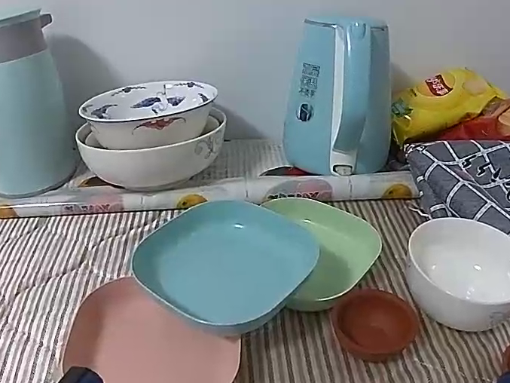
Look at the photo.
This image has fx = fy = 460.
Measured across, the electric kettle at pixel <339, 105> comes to 13 cm.
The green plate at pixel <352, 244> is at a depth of 48 cm.
